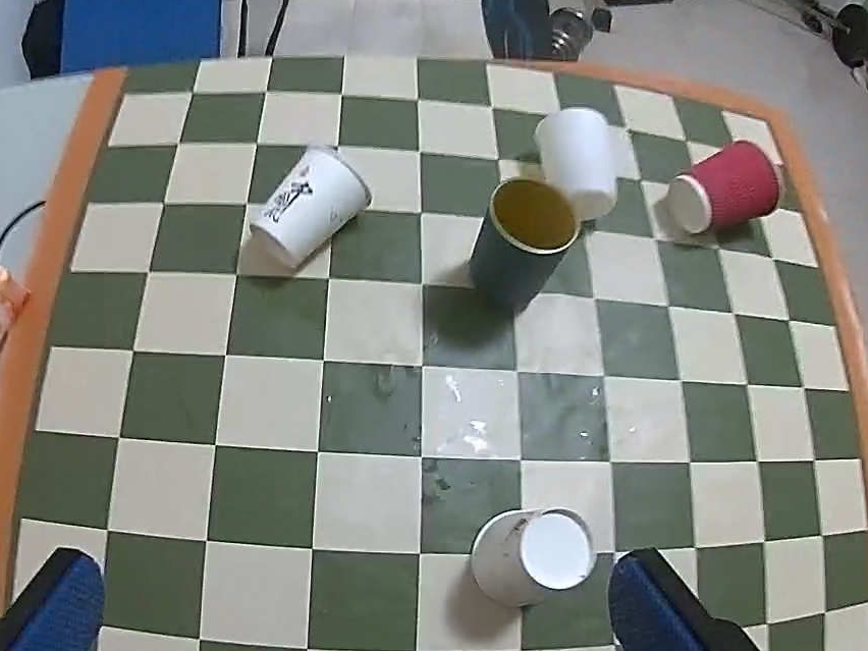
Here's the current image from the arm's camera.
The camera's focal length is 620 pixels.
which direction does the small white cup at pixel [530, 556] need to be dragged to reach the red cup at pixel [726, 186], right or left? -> right
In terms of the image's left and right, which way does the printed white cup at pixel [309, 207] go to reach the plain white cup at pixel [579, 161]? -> right
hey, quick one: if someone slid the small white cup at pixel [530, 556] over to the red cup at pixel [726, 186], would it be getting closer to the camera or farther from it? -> farther
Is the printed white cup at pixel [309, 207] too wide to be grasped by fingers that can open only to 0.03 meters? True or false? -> true
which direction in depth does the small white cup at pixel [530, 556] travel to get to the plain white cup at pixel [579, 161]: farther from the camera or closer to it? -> farther
